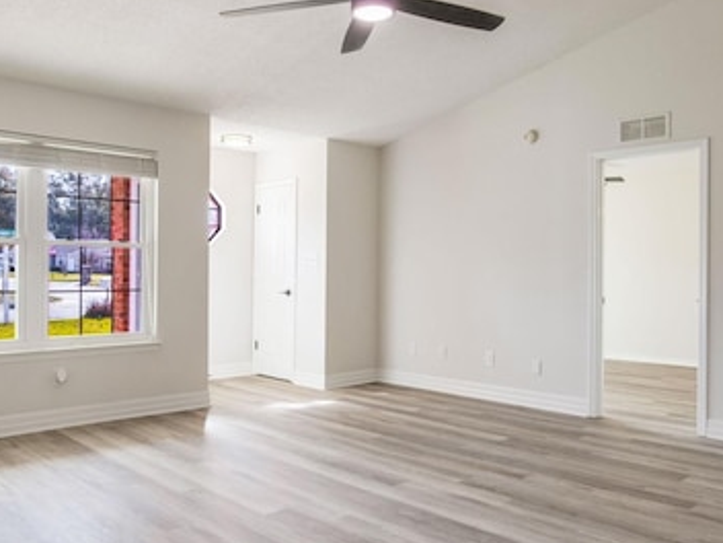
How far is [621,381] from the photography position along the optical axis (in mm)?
7054

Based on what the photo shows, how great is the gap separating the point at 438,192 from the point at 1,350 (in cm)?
412

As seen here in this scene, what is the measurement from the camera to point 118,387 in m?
5.11

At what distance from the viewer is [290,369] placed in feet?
22.7

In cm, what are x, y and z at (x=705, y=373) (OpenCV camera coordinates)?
(249, 74, 465)

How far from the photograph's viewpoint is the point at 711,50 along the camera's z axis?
4.67m

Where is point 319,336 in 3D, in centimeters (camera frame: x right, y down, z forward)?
(-44, 68, 658)

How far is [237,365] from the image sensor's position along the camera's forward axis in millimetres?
7290

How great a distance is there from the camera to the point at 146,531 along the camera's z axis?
2848 mm

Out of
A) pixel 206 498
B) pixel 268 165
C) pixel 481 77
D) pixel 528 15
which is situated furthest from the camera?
pixel 268 165

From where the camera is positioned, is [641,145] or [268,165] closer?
[641,145]

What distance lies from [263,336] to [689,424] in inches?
172

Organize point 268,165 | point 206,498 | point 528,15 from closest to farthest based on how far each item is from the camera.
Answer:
point 206,498 < point 528,15 < point 268,165

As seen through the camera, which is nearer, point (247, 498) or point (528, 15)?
point (247, 498)

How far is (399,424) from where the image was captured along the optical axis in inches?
196

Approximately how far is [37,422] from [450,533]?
333cm

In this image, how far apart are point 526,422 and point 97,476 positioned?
3.17 m

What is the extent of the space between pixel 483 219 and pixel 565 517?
340 cm

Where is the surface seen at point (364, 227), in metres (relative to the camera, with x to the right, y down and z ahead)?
(0.03, -0.47, 6.89)

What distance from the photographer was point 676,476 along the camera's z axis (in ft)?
12.3

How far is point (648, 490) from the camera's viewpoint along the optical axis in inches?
137

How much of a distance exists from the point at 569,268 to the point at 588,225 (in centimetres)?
39

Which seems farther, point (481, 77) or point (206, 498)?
point (481, 77)
